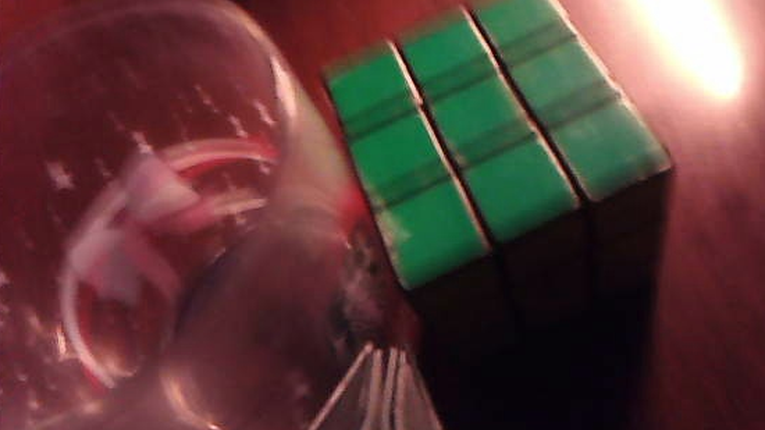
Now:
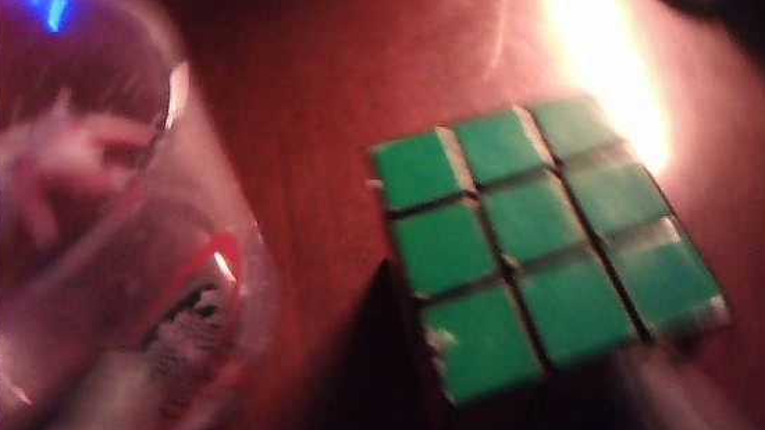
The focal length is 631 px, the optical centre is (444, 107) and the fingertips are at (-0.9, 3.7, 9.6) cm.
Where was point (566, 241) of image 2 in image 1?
[508, 126]
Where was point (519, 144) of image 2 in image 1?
[463, 43]
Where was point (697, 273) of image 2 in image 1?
[633, 128]
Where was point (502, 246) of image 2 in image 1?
[449, 144]
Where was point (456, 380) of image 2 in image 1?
[407, 268]
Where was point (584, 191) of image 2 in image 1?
[524, 74]
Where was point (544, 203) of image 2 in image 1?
[487, 95]
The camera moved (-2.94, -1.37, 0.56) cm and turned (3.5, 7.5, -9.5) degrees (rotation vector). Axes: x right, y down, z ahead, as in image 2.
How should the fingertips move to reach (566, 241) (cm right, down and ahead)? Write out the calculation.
Match in image 1: (508, 126)
Lens distortion: small
With the camera's turn undone = (508, 126) rotated by (-3.5, -7.5, 9.5) degrees = (418, 168)
Parallax in x = 418 − 566 = -148 px
Pixels from centre = 418 − 444 = -26 px
Depth = (focal length × move right − pixels from centre × move ahead) ÷ parallax = (631 × (-2.94) − (-26) × 0.56) ÷ (-148) = (-1855.14 − (-14.56)) ÷ (-148) = -1840.58 ÷ (-148) = 12.4 cm
Right of the camera = (x − centre x) × depth ÷ focal length = (566 − 444) × 12.4 ÷ 631 = 2.4 cm
Down from the camera = (y − centre y) × depth ÷ focal length = (241 − 107) × 12.4 ÷ 631 = 2.6 cm
From the fingertips = (right, down, depth) − fingertips = (2.4, 2.6, 12.4) − (-0.9, 3.7, 9.6) = (3.3, -1.1, 2.8) cm
Between the fingers? no
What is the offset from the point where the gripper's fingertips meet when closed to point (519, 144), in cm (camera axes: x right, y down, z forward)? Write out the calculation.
Match in image 1: (463, 43)
Lens distortion: small
With the camera's turn undone = (463, 43) rotated by (-3.5, -7.5, 9.5) degrees = (388, 79)
Parallax in x = 388 − 519 = -131 px
Pixels from centre = 388 − 444 = -56 px
Depth = (focal length × move right − pixels from centre × move ahead) ÷ parallax = (631 × (-2.94) − (-56) × 0.56) ÷ (-131) = (-1855.14 − (-31.36)) ÷ (-131) = -1823.78 ÷ (-131) = 13.9 cm
Right of the camera = (x − centre x) × depth ÷ focal length = (519 − 444) × 13.9 ÷ 631 = 1.7 cm
Down from the camera = (y − centre y) × depth ÷ focal length = (144 − 107) × 13.9 ÷ 631 = 0.8 cm
From the fingertips = (right, down, depth) − fingertips = (1.7, 0.8, 13.9) − (-0.9, 3.7, 9.6) = (2.6, -2.9, 4.3) cm
Between the fingers? no
